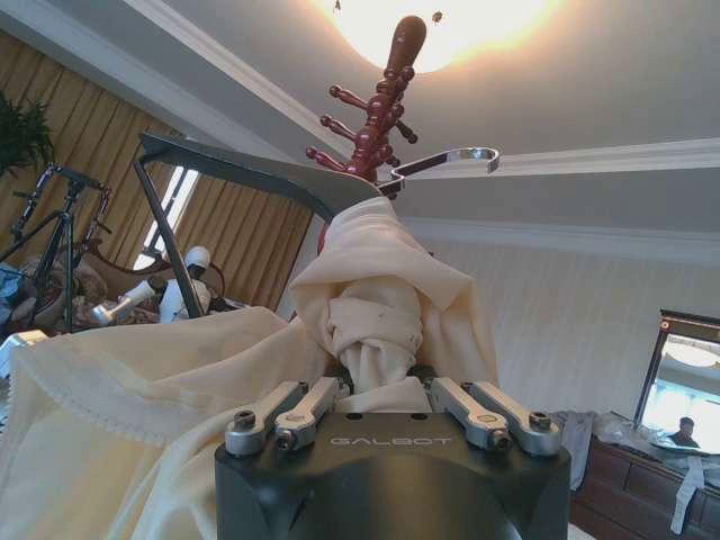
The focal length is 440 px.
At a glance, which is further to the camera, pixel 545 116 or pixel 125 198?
pixel 125 198

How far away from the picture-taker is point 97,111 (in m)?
4.317

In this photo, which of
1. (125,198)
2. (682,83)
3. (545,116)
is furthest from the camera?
(125,198)

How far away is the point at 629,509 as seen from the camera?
252.9 centimetres

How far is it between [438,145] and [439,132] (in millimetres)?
172

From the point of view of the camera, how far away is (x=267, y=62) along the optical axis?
3.362 meters

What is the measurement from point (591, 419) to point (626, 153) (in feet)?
5.675

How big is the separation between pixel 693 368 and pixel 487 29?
2543mm

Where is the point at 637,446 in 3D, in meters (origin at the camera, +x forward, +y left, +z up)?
(2.662, -1.720, -1.055)

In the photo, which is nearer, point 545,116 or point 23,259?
point 545,116

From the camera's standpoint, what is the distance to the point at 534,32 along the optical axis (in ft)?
6.978

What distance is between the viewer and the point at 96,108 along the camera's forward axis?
4308 millimetres

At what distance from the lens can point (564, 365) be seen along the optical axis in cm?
355.0

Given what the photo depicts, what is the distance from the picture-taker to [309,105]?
3793mm

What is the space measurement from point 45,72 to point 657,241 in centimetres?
548.2

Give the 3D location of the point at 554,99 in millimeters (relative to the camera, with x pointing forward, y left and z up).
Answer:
(2543, -1156, 1013)

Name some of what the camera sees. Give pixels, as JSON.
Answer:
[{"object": "shirt", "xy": [378, 305]}, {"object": "hanger", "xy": [236, 170]}]

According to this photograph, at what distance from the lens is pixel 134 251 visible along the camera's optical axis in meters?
4.648
